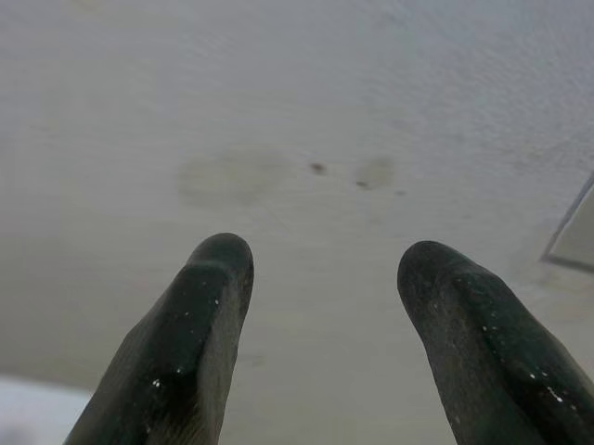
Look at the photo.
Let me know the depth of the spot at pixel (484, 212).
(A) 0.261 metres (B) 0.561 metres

A

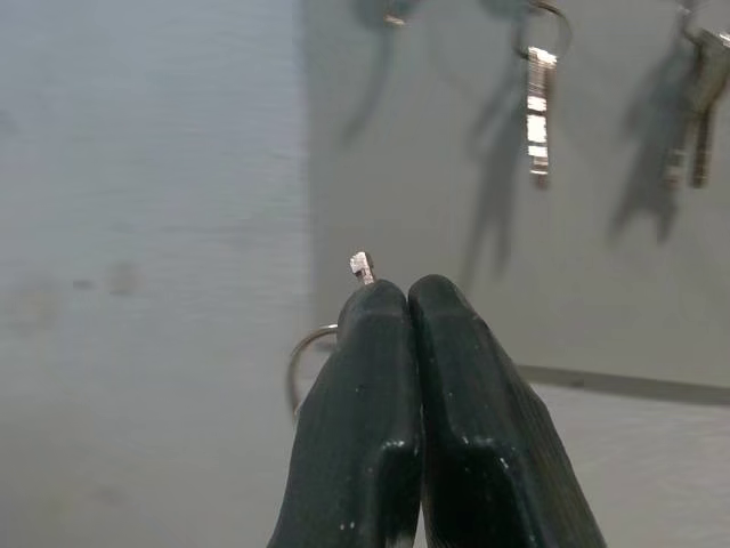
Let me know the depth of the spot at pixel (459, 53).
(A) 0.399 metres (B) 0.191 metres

B

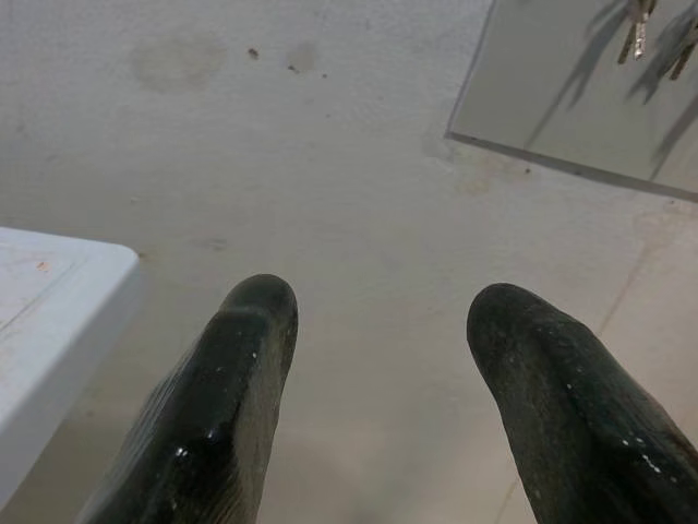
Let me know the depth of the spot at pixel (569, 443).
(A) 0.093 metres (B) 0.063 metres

B

